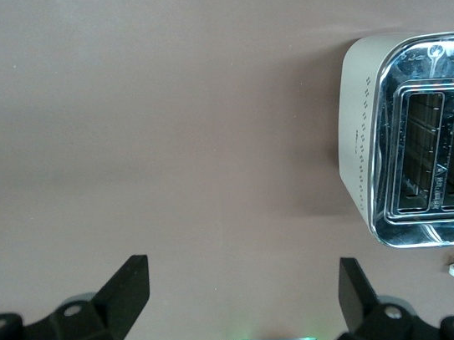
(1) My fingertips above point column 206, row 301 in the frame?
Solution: yes
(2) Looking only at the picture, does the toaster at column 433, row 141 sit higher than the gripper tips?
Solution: yes
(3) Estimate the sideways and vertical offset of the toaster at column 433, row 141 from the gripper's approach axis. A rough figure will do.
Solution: 0.19 m right; 0.04 m up
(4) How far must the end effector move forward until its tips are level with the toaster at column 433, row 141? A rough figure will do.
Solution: 0.19 m
